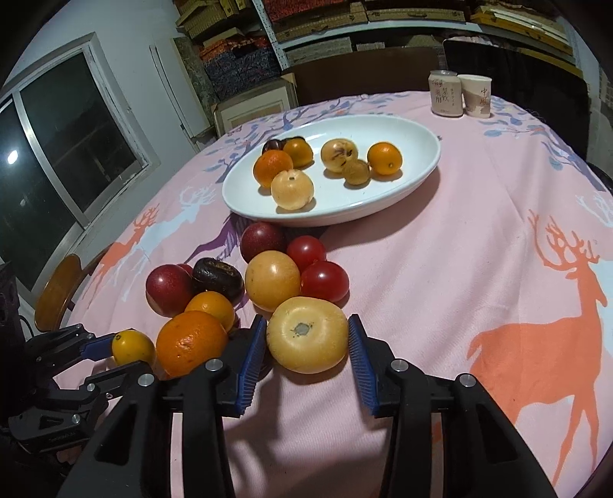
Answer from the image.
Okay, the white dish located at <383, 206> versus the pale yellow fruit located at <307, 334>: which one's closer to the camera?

The pale yellow fruit

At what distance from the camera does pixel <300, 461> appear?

92 mm

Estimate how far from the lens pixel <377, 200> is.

160 mm

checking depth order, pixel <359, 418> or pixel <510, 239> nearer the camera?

Pixel <359, 418>

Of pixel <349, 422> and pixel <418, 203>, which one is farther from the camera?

Pixel <418, 203>

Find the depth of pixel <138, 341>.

129 mm

